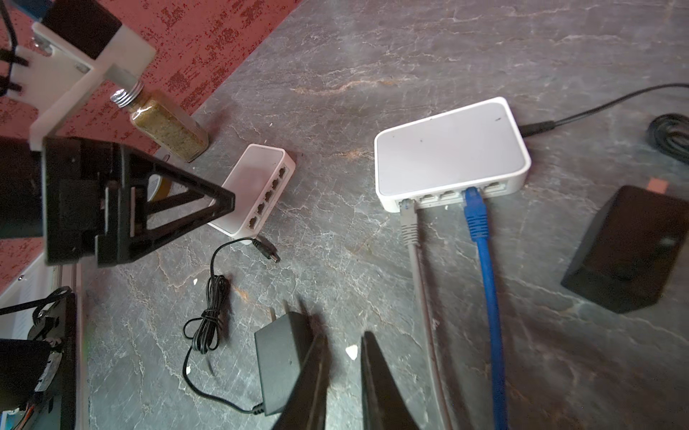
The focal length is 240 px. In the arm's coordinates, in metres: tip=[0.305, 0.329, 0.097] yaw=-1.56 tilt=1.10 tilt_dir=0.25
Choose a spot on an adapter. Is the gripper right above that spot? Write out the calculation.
Adapter: pixel (283, 365)
Spot straight below the gripper: (391, 358)
Error right in the image ≈ -0.068 m
Error up in the image ≈ -0.003 m
Image right, in the arm's axes = (cos(yaw), sin(yaw)) = (cos(-1.56), sin(-1.56)) = (0.011, -1.000)
Image up, in the arm's axes = (-sin(yaw), cos(yaw)) = (1.000, 0.011)
Move = error right × image right + error up × image up = -0.068 × (0.011, -1.000) + (-0.003) × (1.000, 0.011) = (-0.004, 0.068) m
Goal = tip + move = (0.305, 0.329) + (-0.004, 0.068) = (0.301, 0.397) m
Distance to move = √((-0.004)² + 0.068²) = 0.068 m
Lined up (within 0.02 m)? 0.068 ≥ 0.02, so no
